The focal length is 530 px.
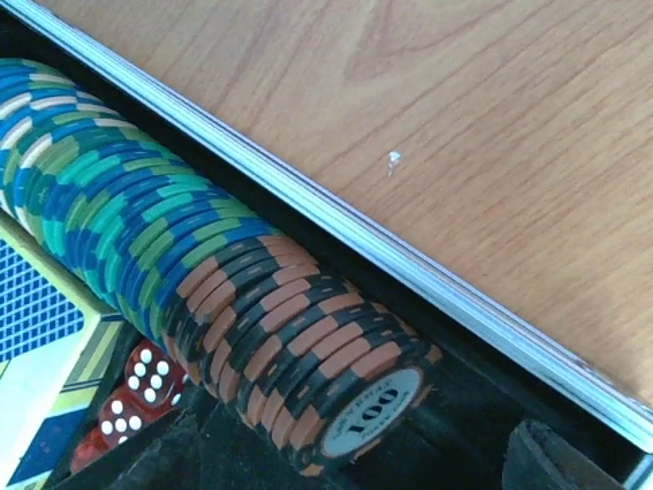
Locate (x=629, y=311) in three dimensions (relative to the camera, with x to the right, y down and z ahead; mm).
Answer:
(70, 15, 117)

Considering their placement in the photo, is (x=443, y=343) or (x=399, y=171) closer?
(x=443, y=343)

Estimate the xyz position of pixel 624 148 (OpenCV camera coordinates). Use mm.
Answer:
(68, -22, 118)

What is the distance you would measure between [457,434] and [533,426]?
4.1cm

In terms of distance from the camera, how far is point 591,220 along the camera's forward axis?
120mm

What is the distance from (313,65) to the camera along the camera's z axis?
14.6 cm

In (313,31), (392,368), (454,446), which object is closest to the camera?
(392,368)

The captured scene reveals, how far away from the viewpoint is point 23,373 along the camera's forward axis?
145mm

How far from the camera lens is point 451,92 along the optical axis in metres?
0.132

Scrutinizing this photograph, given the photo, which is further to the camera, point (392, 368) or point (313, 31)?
point (313, 31)

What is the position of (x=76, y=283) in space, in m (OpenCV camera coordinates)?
(-0.067, 0.010, 0.143)

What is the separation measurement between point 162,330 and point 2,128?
6.8cm

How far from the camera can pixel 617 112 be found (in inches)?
4.66

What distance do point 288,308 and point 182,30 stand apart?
0.102 meters

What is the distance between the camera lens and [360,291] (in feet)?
0.379

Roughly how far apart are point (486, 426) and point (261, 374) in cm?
5.7

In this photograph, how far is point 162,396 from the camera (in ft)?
0.470

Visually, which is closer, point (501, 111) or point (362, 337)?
point (362, 337)

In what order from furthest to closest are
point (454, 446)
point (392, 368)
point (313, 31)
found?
point (313, 31), point (454, 446), point (392, 368)

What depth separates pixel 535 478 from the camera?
0.081 meters

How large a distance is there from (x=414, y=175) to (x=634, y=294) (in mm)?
59

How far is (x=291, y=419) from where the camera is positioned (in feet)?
0.330
